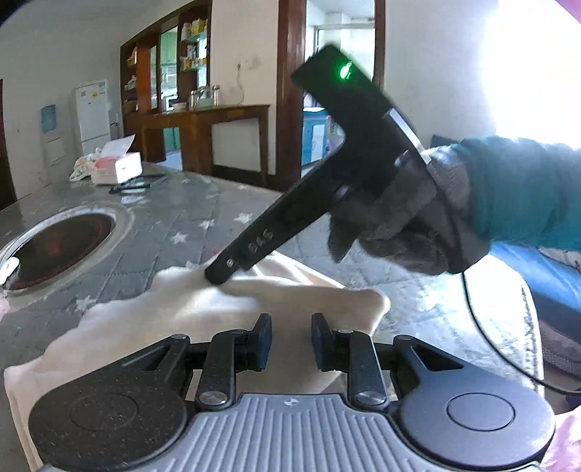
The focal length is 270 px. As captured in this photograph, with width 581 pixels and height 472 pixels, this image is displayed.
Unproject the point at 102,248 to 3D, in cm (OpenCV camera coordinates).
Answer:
(-24.9, -0.8, 29.0)

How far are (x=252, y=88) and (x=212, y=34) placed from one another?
0.812m

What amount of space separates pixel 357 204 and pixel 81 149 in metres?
4.107

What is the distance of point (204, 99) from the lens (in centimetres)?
192.6

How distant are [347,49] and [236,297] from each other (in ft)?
13.490

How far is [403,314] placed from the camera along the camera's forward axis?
21.0 centimetres

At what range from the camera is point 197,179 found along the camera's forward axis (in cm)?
51.2

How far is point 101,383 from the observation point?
54 mm

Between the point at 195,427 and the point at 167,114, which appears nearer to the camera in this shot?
the point at 195,427

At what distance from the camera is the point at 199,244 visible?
0.971 ft

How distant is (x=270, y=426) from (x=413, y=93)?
183.0 cm

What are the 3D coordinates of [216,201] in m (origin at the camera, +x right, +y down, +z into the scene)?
(-0.121, -0.084, 0.410)

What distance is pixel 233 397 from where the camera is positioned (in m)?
0.061

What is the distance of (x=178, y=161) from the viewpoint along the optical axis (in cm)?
339.0

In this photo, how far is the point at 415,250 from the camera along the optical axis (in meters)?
0.158

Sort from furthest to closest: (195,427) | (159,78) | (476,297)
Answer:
(159,78)
(476,297)
(195,427)

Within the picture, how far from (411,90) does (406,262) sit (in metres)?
1.702

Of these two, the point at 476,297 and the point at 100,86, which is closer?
the point at 476,297

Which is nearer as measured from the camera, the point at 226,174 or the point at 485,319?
the point at 485,319

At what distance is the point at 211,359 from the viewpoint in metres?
0.078

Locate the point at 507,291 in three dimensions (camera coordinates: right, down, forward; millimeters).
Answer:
(241, 42, 229)

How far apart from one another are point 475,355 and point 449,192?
0.129 meters

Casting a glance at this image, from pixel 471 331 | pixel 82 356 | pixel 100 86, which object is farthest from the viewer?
pixel 100 86
